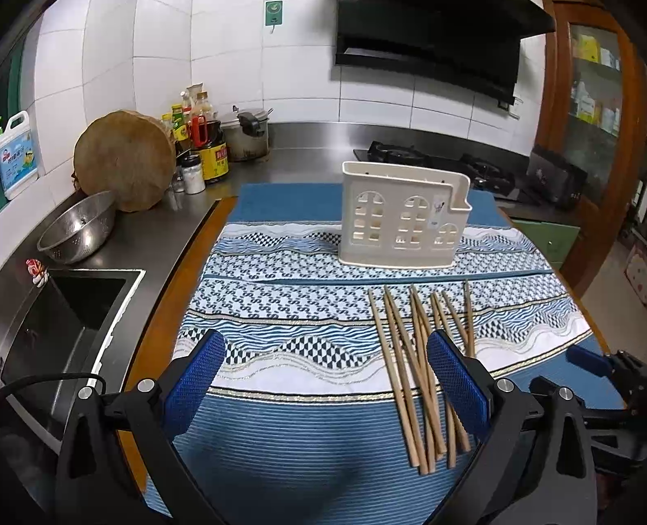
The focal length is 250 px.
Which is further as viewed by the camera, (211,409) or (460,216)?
(460,216)

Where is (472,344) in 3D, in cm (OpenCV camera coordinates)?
(18.9, 10.5, 26.8)

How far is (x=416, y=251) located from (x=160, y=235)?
52.0 cm

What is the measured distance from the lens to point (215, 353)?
10.3 centimetres

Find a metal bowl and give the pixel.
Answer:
(76, 228)

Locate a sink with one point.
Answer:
(58, 315)

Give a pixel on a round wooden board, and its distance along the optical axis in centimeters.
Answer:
[125, 154], 46.2 centimeters

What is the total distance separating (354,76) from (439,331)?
3.607 feet

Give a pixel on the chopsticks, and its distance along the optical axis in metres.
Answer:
(421,377), 0.235 metres

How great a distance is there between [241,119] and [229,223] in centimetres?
48.6

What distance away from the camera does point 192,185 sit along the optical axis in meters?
0.634

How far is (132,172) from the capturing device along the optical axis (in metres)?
0.498

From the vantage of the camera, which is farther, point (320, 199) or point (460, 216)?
point (320, 199)

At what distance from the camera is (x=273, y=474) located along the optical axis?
0.164m

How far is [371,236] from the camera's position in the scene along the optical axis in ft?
1.158

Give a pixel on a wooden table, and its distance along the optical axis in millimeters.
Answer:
(160, 307), 315 millimeters

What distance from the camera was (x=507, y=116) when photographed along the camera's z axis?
0.900m

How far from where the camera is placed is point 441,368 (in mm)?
94

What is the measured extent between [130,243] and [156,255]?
4.82 inches

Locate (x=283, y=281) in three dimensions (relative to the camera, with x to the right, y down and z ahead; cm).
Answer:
(-5.7, 2.6, 35.2)

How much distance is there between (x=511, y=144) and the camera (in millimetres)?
997

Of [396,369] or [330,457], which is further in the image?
[396,369]
